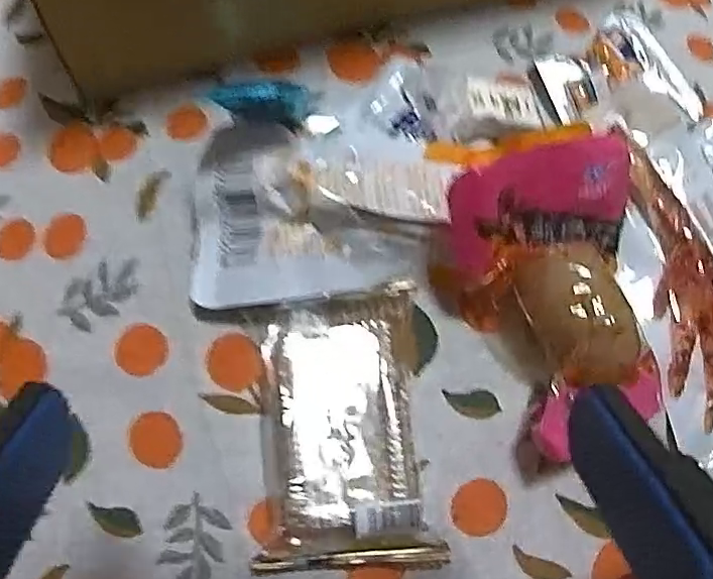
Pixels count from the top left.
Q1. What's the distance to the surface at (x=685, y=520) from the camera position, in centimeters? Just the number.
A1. 7.9

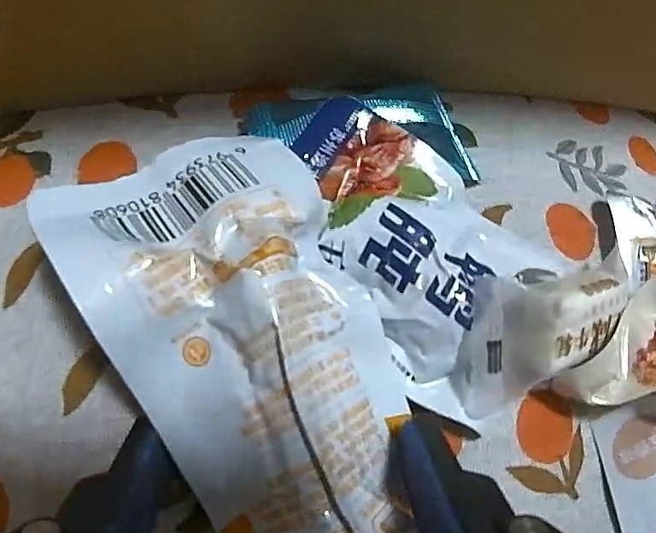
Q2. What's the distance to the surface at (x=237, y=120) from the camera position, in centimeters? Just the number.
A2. 16.0

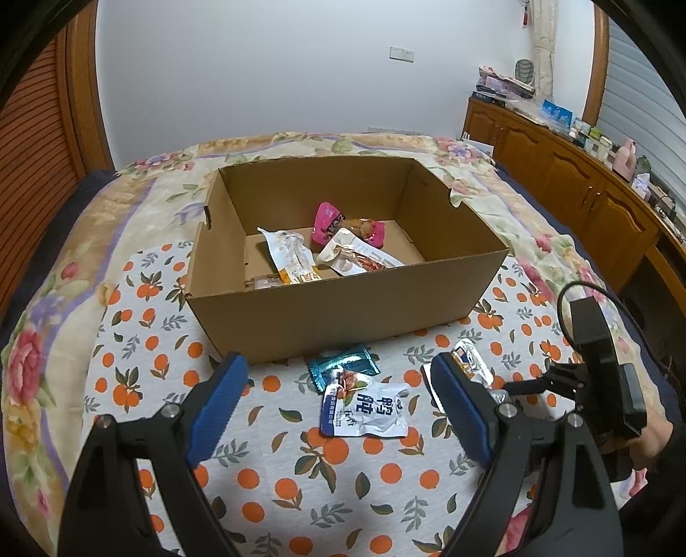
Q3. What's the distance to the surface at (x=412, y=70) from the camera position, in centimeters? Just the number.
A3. 126.4

